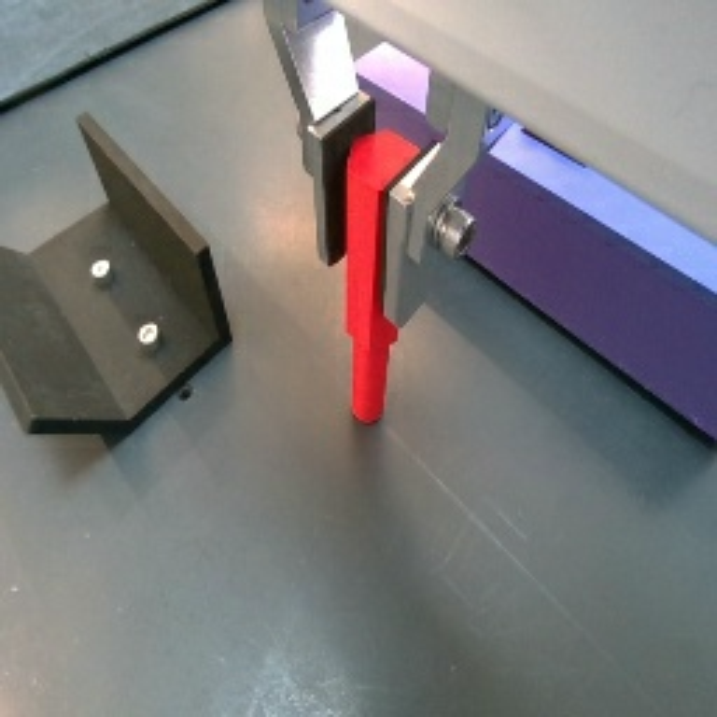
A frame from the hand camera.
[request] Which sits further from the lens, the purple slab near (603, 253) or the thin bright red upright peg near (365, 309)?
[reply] The purple slab is farther.
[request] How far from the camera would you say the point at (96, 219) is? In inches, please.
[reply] It's 10.2in away.
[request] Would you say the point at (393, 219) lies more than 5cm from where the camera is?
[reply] yep
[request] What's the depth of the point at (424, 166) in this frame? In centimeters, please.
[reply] It's 12.3cm away.
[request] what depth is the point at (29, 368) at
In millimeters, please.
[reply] Roughly 178mm.
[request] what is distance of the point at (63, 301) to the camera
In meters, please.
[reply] I'd estimate 0.229m.
